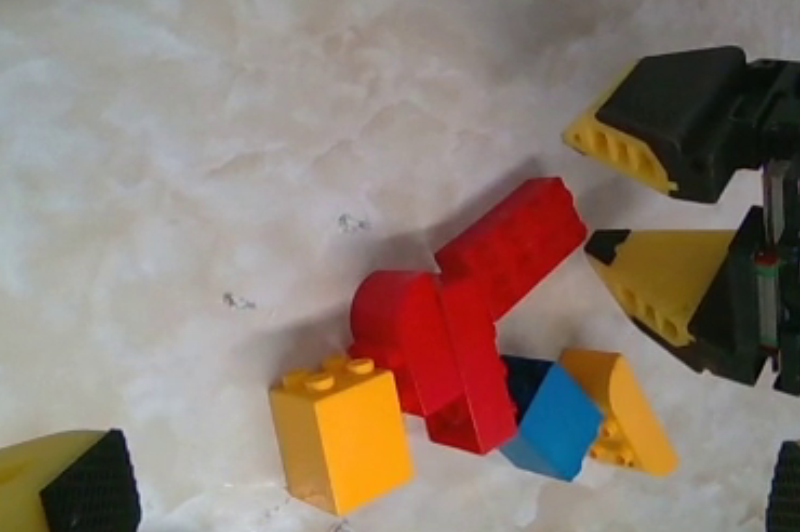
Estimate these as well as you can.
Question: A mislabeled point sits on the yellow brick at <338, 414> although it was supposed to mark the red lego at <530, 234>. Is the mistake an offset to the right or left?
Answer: left

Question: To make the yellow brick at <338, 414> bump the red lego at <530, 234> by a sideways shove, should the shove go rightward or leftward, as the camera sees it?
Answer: rightward

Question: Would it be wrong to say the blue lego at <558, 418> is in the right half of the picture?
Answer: no

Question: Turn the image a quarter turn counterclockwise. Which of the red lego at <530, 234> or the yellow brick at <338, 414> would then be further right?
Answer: the yellow brick

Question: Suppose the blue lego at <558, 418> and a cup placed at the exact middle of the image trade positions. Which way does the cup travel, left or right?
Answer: right

